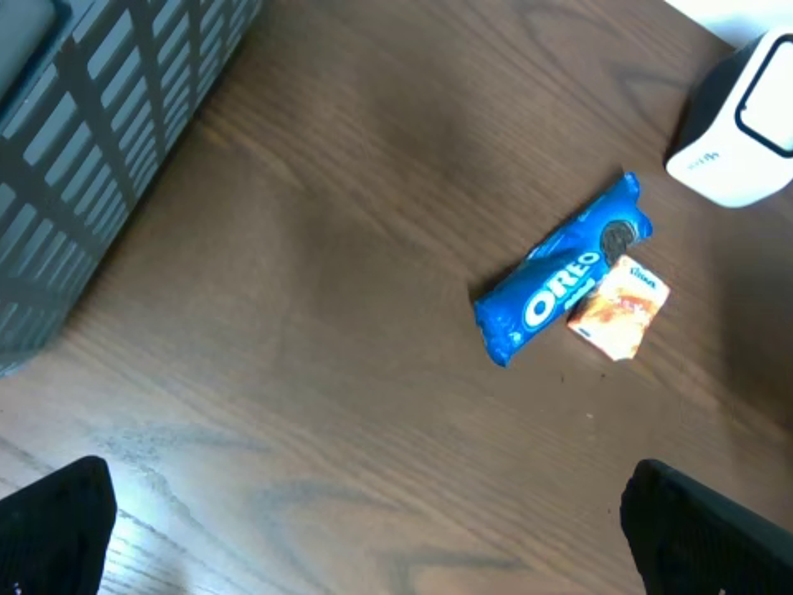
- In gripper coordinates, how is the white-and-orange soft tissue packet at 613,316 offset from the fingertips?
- The TCP reaches the white-and-orange soft tissue packet at 613,316 after a tool-frame translation of 0.196 meters to the right, 0.126 meters down and 0.303 meters forward.
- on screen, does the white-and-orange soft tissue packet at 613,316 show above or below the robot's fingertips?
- The white-and-orange soft tissue packet at 613,316 appears above the robot's fingertips in the image.
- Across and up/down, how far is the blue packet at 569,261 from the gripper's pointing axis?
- The sideways and vertical offset from the gripper's axis to the blue packet at 569,261 is 0.157 meters to the right and 0.084 meters down.
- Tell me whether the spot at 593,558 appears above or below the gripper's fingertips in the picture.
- The spot at 593,558 appears below the gripper's fingertips in the picture.
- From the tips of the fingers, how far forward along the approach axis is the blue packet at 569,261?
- The gripper's remaining advance to be level with the blue packet at 569,261 is 0.314 meters.
